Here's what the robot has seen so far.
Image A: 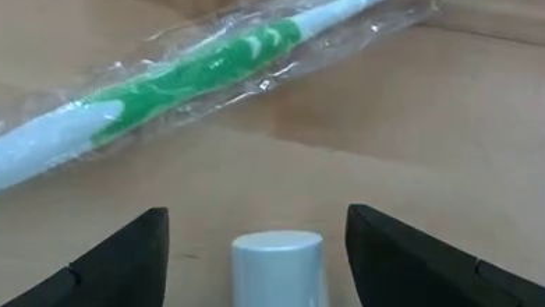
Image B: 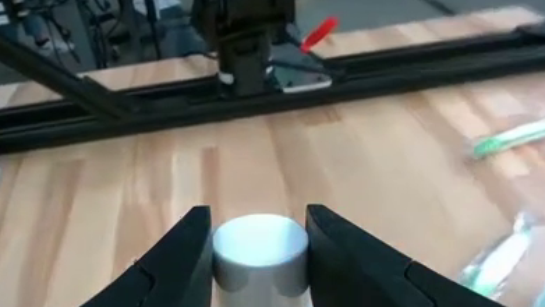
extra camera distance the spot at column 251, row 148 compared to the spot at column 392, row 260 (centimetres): 35
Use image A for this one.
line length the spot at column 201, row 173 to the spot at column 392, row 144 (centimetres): 5
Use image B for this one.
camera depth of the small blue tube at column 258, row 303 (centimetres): 10
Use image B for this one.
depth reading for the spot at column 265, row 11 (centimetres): 42
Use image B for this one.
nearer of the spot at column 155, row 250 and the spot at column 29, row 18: spot at column 155, row 250
